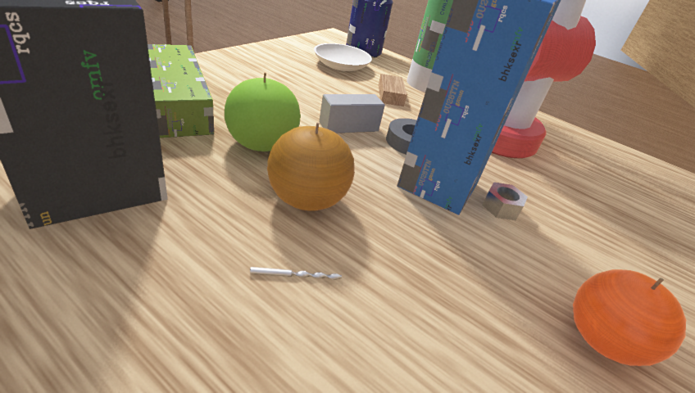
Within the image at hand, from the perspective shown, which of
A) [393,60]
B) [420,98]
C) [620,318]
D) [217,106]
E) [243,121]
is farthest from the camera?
[393,60]

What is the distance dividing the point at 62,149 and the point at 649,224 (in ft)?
1.956

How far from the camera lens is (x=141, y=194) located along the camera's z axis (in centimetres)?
34.9

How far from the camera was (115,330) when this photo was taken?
262mm

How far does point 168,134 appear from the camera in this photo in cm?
44.4

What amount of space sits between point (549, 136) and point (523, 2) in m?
0.373

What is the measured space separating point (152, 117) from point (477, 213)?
32.6 centimetres

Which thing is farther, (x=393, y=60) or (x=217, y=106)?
(x=393, y=60)

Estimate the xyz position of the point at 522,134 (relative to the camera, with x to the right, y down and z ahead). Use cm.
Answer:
(23.1, -8.2, 53.0)

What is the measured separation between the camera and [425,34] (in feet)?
2.109

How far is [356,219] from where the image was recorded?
39.1 centimetres

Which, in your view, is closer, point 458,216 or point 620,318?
point 620,318

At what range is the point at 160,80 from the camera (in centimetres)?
45.4

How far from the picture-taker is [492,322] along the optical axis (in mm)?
320

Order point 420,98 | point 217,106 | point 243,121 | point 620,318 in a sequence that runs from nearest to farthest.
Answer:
point 620,318 < point 243,121 < point 217,106 < point 420,98

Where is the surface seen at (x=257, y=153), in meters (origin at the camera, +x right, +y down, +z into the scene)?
(-0.101, -0.048, 0.452)

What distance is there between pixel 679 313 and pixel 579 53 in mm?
330

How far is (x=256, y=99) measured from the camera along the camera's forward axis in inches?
15.98

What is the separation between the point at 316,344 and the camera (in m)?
0.279

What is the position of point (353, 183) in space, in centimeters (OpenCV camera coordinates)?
(0.7, -1.4, 43.8)

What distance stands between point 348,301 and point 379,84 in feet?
1.462

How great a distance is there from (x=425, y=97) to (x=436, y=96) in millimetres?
10

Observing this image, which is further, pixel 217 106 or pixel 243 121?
pixel 217 106
